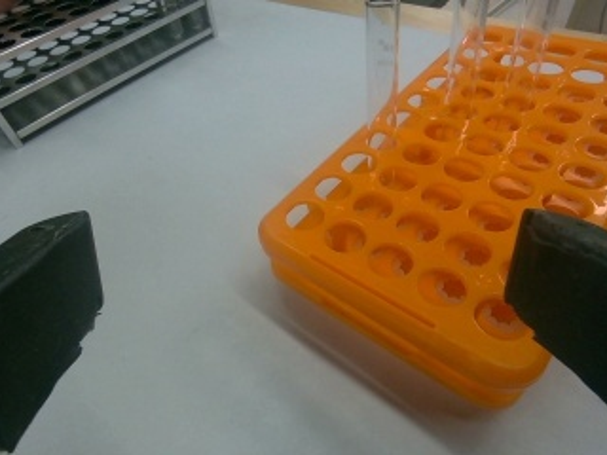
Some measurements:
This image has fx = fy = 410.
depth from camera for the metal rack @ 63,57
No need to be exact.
~35 cm

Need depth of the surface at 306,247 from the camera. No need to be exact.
~18 cm

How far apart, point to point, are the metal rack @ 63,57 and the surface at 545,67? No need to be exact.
~38 cm

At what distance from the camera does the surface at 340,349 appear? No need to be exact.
~20 cm

